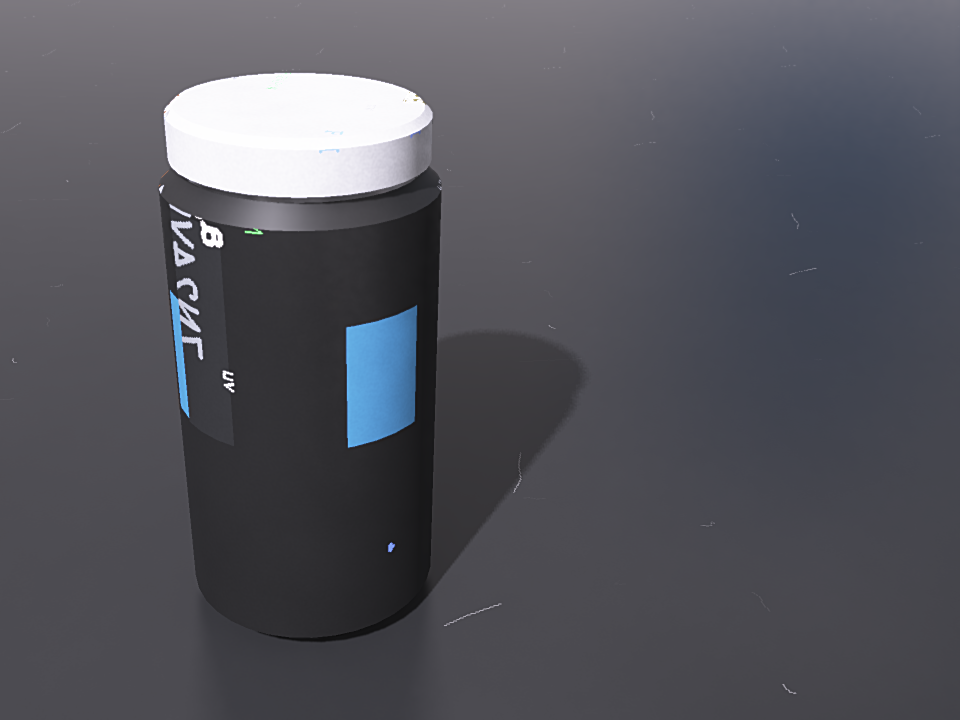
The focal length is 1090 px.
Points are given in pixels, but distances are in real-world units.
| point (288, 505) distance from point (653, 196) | 43.8cm |
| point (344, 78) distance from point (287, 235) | 6.6cm |
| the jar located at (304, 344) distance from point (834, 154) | 59.9cm |
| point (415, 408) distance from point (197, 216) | 7.6cm |
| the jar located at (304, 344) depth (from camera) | 25.9cm |
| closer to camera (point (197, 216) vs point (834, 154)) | point (197, 216) |
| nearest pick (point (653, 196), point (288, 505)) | point (288, 505) |
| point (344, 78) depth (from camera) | 29.1cm |
